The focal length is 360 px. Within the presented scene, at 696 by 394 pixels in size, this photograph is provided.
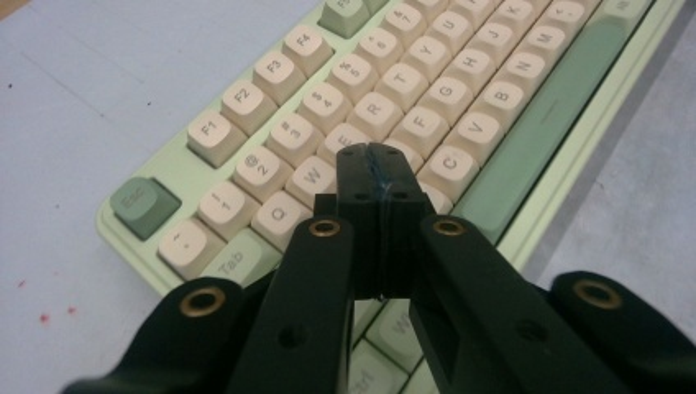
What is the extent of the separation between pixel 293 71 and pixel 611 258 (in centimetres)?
14.7

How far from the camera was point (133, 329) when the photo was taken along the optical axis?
147 millimetres

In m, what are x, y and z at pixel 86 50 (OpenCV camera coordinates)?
(-0.175, -0.099, 0.236)

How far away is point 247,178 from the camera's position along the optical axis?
131 millimetres

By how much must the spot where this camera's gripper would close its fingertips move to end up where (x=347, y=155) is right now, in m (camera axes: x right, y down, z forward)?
(-0.005, -0.008, -0.001)

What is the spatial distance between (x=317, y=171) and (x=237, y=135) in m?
0.038

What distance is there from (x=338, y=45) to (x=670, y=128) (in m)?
0.153

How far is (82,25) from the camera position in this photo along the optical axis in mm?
249

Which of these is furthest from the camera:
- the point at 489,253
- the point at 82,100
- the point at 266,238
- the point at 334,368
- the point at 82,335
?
the point at 82,100

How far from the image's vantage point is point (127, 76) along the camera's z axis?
21.9 centimetres

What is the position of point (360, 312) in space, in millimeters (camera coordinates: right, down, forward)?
(4, 36, 110)

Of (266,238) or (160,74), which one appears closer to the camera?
(266,238)

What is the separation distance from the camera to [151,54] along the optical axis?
0.740ft

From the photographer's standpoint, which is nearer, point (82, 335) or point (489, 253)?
point (489, 253)

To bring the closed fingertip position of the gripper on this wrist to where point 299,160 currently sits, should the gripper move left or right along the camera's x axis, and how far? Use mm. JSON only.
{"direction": "left", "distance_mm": 24}

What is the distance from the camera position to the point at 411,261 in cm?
8.6

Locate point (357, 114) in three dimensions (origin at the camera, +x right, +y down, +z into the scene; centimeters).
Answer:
(0.3, -3.3, 14.2)

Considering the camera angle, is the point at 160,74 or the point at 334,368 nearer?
the point at 334,368

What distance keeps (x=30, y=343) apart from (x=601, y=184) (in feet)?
0.820

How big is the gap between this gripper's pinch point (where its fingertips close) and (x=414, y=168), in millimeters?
32

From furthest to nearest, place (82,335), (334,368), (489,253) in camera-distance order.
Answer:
(82,335), (489,253), (334,368)

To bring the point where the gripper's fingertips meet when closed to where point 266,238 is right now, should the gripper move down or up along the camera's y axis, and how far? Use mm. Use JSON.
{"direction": "down", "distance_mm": 19}

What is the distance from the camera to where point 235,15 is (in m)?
0.232

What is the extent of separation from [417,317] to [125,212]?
108 mm

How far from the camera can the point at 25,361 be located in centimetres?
14.6

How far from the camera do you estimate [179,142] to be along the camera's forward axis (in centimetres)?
15.0

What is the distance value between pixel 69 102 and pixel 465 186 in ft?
0.770
